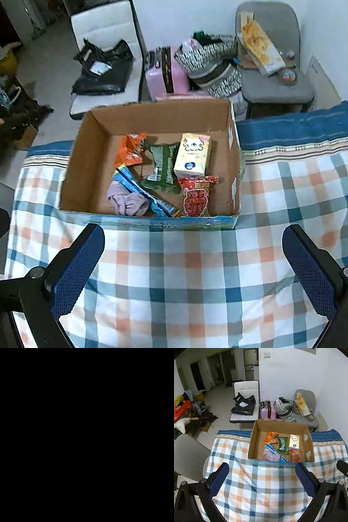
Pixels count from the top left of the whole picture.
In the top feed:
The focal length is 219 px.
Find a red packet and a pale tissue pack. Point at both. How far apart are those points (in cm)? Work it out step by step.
Red packet: pixel (196, 197), depth ≈ 42.1 cm
Pale tissue pack: pixel (192, 154), depth ≈ 44.8 cm
Difference across the image ≈ 8.4 cm
Depth difference = 44.8 − 42.1 = 2.7 cm
Distance = √(difference across the image² + depth difference²) = √(8.4² + 2.7²) = 8.8 cm
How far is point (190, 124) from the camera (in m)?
0.513
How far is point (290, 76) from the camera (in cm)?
99.0
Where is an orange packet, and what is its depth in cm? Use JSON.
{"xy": [132, 149], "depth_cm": 49.5}
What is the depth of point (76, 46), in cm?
241.2
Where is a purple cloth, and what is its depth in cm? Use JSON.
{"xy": [127, 201], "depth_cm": 41.0}
